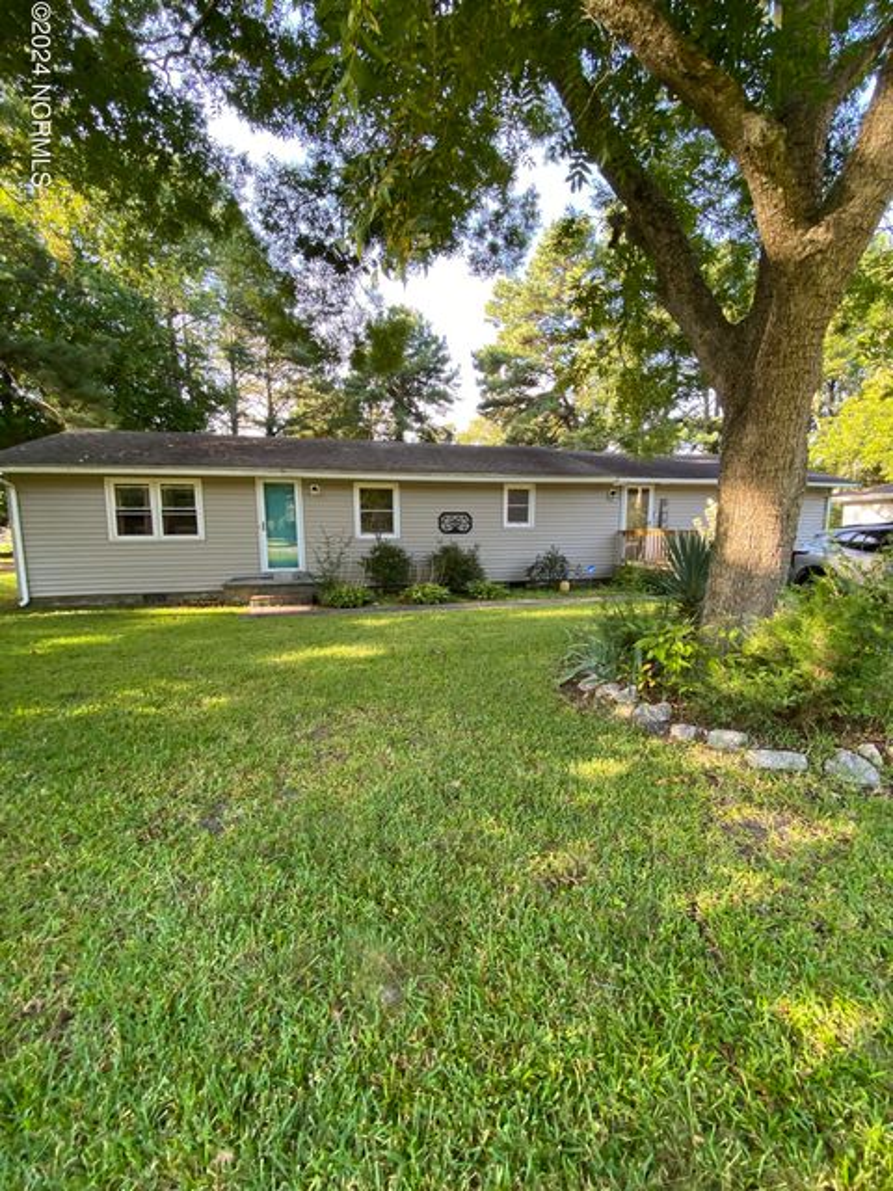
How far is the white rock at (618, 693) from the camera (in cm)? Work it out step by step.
Opposite edges: (594, 692), (637, 695)
True span: about 33.2 cm
Span in the image = sqrt((637 - 594)^2 + (695 - 692)^2) = 43 px
Focal length: about 530 px
Distance from the camera = focal length * true span / span in the image = 530 * 33.2 / 43 = 409.2 cm
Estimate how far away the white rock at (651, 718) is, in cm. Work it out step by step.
Opposite edges: (631, 718), (671, 718)
True span: about 28.1 cm
Span in the image = 671 - 631 = 40 px
Distance from the camera = focal length * true span / span in the image = 530 * 28.1 / 40 = 372.3 cm
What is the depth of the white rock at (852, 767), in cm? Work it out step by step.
Opposite edges: (826, 761), (880, 786)
True span: about 34.5 cm
Span in the image = sqrt((880 - 826)^2 + (786 - 761)^2) = 60 px
Distance from the camera = focal length * true span / span in the image = 530 * 34.5 / 60 = 304.8 cm
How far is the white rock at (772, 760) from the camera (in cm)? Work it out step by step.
Opposite edges: (744, 758), (808, 764)
True span: about 38.4 cm
Span in the image = sqrt((808 - 744)^2 + (764 - 758)^2) = 64 px
Distance from the camera = focal length * true span / span in the image = 530 * 38.4 / 64 = 318.0 cm
